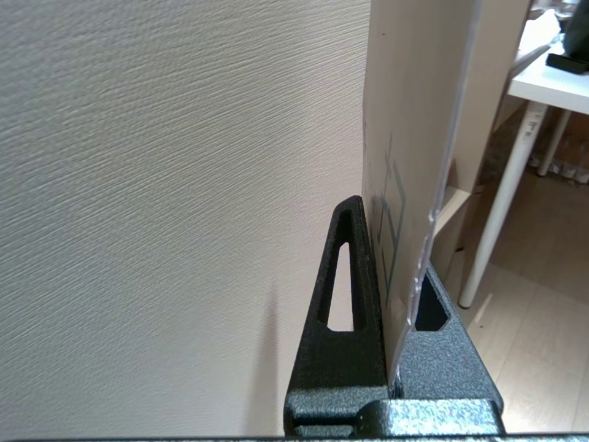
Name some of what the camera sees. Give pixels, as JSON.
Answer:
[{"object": "card", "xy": [402, 110]}]

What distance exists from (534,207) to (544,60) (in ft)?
2.81

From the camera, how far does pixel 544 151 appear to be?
1.65 metres

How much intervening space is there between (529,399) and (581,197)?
105.1cm

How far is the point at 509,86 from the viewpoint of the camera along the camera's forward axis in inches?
30.76

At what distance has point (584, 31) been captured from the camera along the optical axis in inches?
30.86

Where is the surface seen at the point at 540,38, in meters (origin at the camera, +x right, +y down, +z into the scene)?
(0.579, -0.430, 0.893)

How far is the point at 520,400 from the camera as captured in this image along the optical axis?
96.4 cm

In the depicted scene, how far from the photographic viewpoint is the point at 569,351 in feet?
3.49

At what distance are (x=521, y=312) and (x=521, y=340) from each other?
4.21 inches

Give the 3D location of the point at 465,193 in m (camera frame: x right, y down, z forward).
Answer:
(0.421, -0.067, 0.948)

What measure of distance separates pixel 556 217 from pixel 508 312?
0.59 metres

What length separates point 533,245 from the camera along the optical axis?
1381mm

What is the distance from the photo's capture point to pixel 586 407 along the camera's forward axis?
3.089ft

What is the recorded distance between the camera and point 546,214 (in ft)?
4.96
